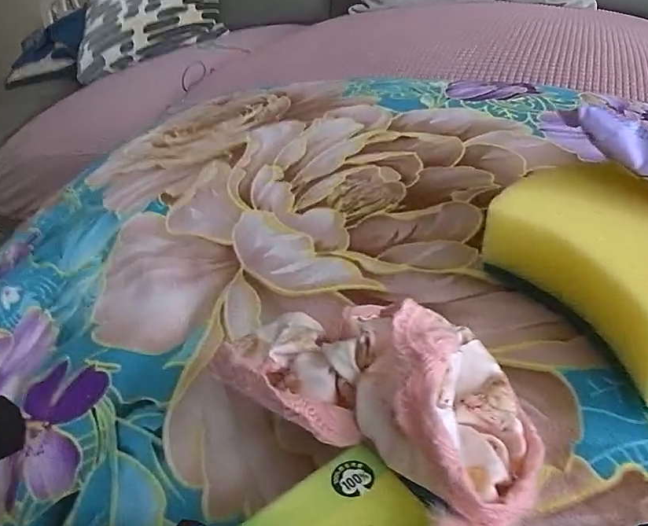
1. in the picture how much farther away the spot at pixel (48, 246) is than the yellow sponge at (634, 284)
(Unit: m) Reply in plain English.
Close to 0.194 m.
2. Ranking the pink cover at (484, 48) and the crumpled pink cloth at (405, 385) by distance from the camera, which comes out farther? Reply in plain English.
That would be the pink cover.
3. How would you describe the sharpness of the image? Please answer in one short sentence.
The image is somewhat soft, with fine detail smoothed over.
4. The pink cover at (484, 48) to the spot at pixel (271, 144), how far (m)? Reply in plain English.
Somewhere around 0.273 m.
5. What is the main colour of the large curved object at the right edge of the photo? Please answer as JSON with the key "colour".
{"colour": "yellow"}
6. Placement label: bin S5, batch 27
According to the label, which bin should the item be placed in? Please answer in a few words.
Bin S5
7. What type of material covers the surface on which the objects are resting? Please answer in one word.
Fabric
